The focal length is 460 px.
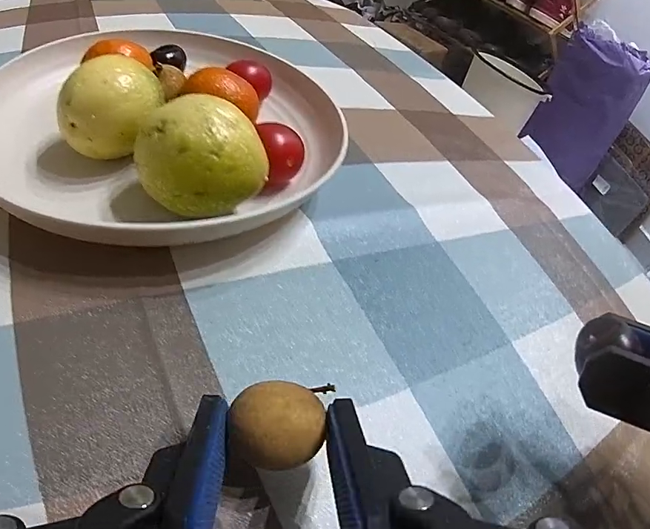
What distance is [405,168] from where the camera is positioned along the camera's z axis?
339 mm

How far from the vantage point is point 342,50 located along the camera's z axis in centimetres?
48.9

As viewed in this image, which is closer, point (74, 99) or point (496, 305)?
point (74, 99)

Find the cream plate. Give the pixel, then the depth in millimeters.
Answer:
[7, 118], 234 millimeters

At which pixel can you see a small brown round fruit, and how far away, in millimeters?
(277, 424), 121 millimeters

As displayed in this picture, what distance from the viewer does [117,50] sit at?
25.6 centimetres

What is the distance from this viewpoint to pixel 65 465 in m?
0.134

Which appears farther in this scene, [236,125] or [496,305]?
[496,305]

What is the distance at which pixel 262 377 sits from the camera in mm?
187

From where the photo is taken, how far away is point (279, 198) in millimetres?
244

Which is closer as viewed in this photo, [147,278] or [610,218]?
[147,278]

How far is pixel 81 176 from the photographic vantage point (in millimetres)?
229

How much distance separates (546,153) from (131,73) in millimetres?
1713

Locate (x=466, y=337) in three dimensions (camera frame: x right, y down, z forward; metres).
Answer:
(0.078, 0.039, 0.239)

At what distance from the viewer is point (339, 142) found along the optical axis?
272mm

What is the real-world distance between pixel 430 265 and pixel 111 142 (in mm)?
194

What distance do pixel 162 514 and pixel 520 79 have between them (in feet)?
6.047

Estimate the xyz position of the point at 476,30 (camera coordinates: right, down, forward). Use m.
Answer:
(0.723, -1.084, 1.839)

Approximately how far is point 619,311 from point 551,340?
0.111 meters
